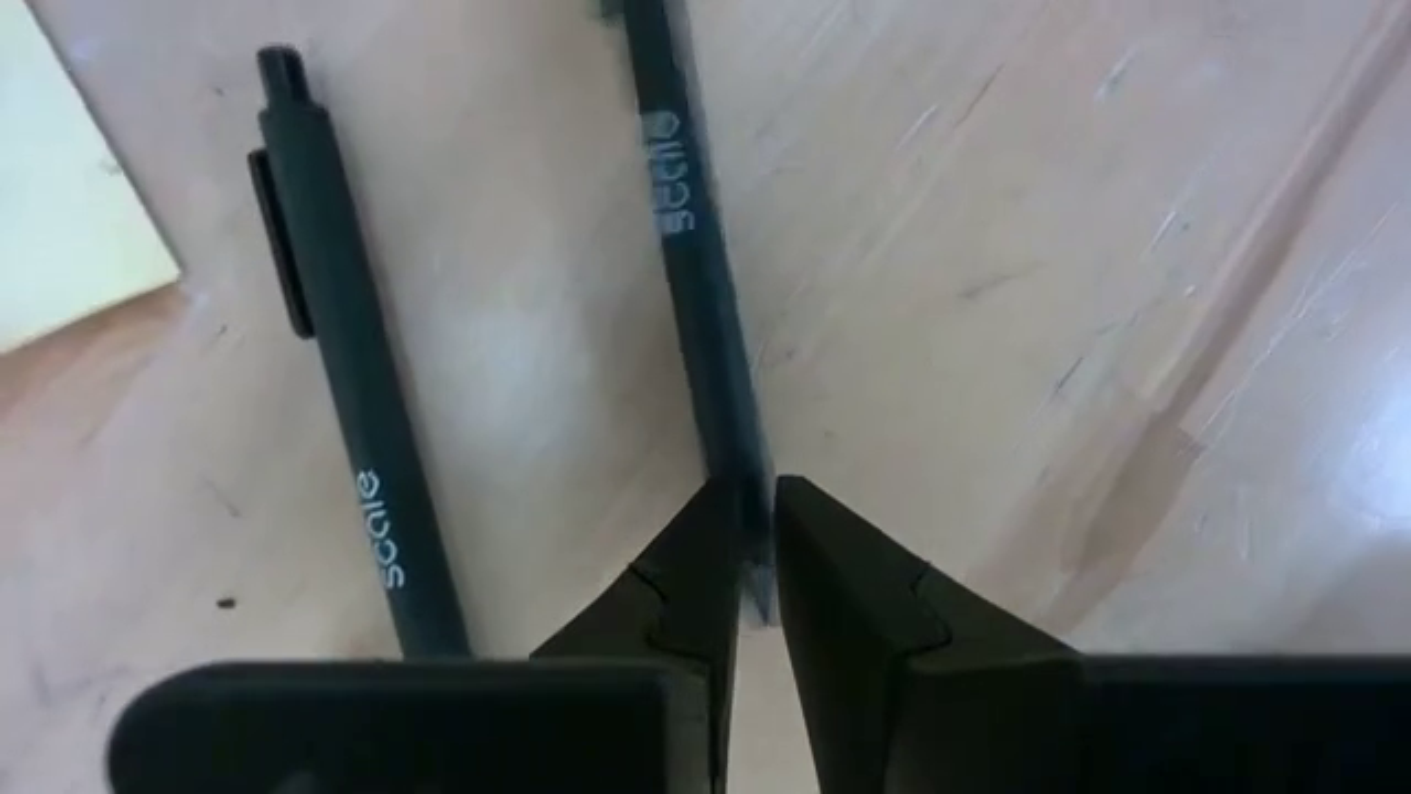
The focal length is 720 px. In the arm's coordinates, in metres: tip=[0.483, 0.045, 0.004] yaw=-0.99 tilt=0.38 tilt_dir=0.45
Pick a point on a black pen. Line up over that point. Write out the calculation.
Black pen: at (688, 263)
Spot straight below the gripper: (760, 508)
Error right in the picture ≈ -0.012 m
Error up in the picture ≈ 0.038 m
Picture right, in the arm's axes = (cos(yaw), sin(yaw)) = (cos(-0.99), sin(-0.99)) = (0.549, -0.836)
Picture up, in the arm's axes = (-sin(yaw), cos(yaw)) = (0.836, 0.549)
Move = error right · picture right + error up · picture up = -0.012 · (0.549, -0.836) + 0.038 · (0.836, 0.549) = (0.025, 0.031) m
Goal = tip + move = (0.483, 0.045) + (0.025, 0.031) = (0.508, 0.076) m
Distance to move = √(0.025² + 0.031²) = 0.040 m
Already lined up (within 0.02 m)? 0.040 ≥ 0.02, so no
